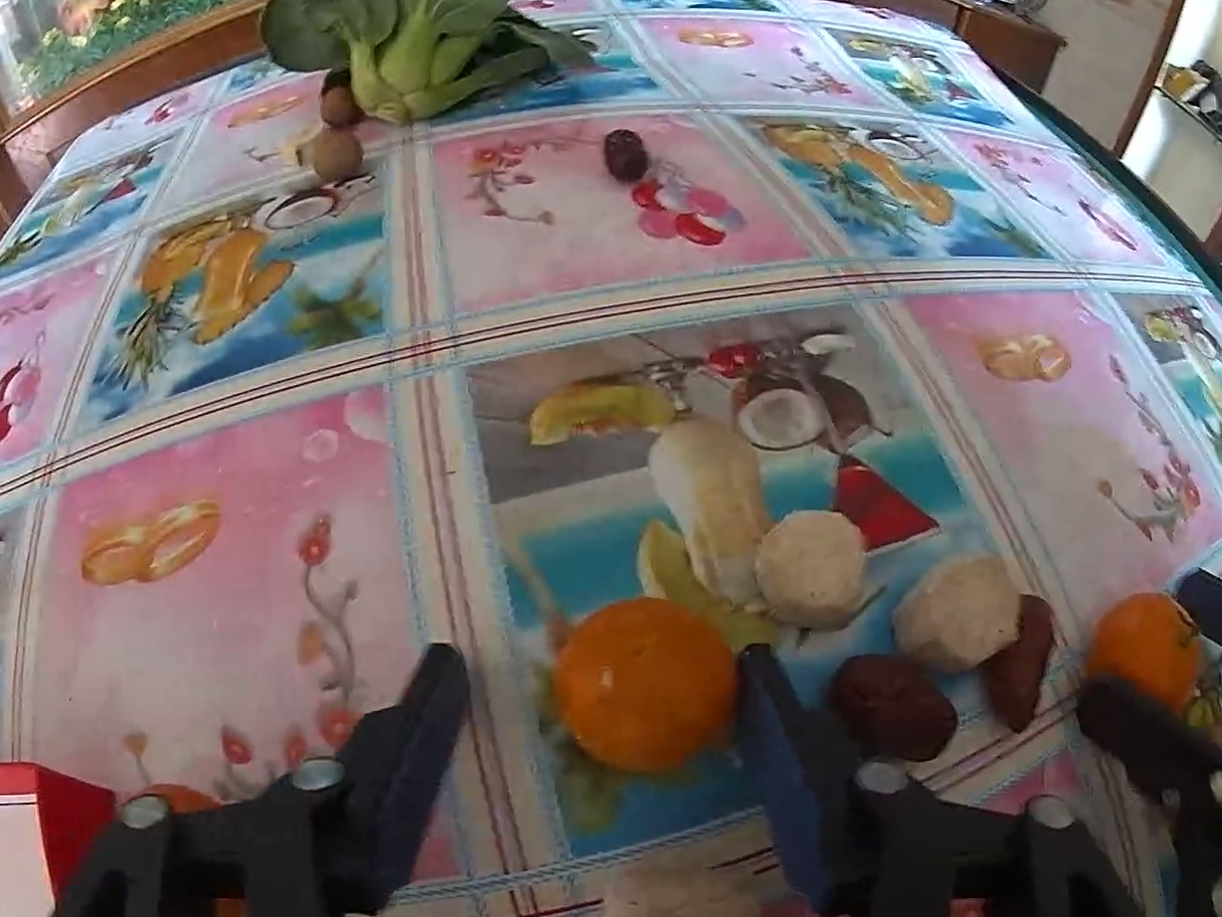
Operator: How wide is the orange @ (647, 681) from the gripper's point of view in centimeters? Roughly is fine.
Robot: Approximately 3 cm.
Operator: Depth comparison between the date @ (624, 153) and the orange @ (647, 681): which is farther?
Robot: The date.
